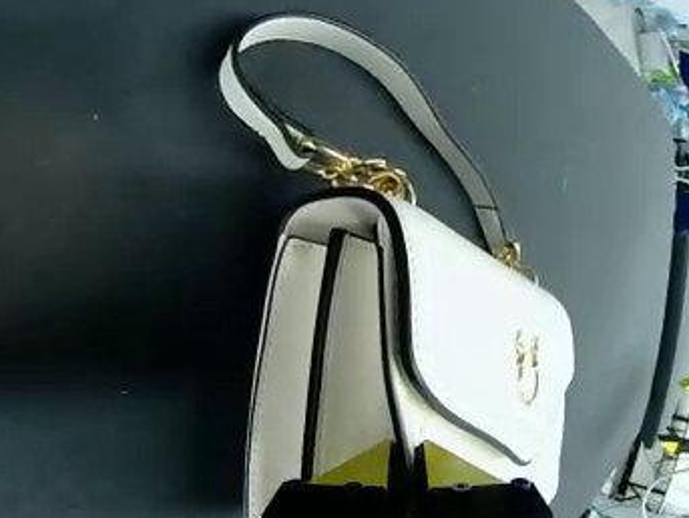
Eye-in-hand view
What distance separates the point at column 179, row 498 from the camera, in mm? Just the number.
149

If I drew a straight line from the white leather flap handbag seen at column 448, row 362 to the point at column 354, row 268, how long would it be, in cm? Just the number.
4.1

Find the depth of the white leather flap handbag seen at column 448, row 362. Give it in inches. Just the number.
4.6

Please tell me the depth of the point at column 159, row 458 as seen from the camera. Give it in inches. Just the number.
5.7

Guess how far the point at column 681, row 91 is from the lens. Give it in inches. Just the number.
115.6

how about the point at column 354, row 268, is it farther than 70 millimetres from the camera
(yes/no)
Yes

